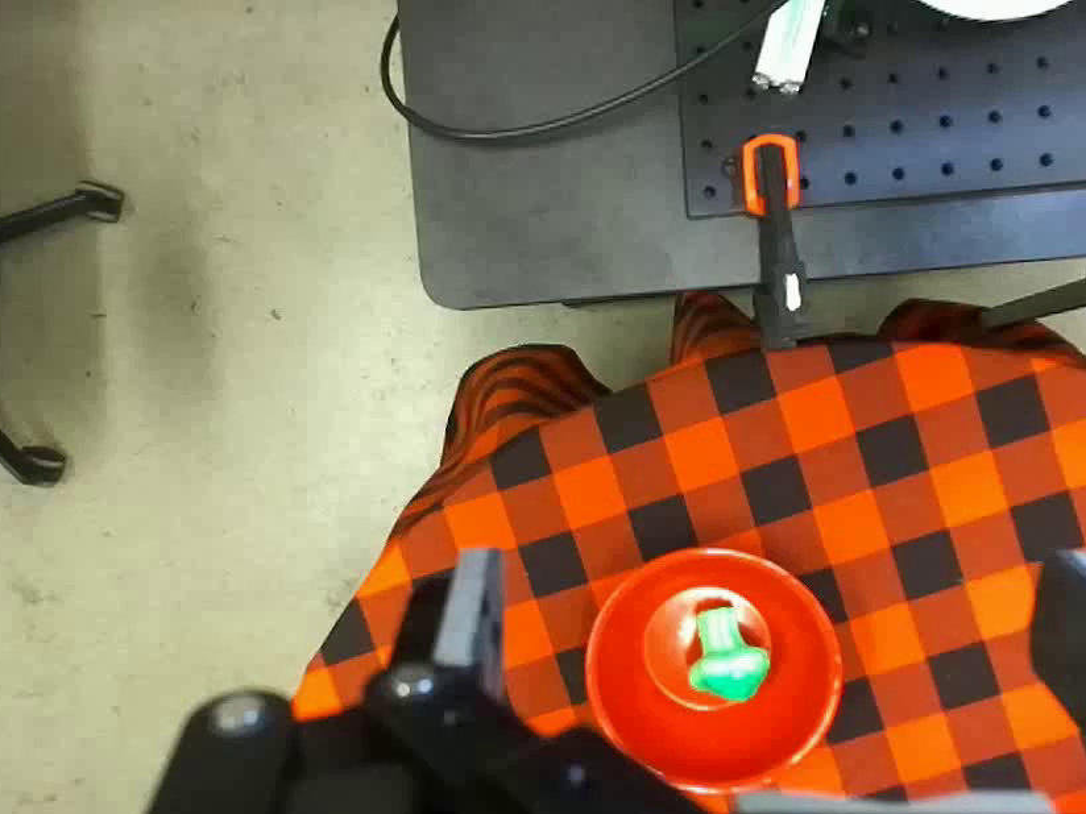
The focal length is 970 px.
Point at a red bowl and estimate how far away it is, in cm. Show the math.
Pixel: (718, 746)
Endpoints: (609, 599), (822, 738)
Size in pixels = sqrt((822 - 609)^2 + (738 - 599)^2) = 254 px
True size: about 16.7 cm
Distance from the camera = focal length * true size / size in pixels = 970 * 16.7 / 254 = 63.8 cm
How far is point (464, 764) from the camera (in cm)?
10.2
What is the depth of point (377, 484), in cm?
152.3
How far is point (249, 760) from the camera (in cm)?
10.0
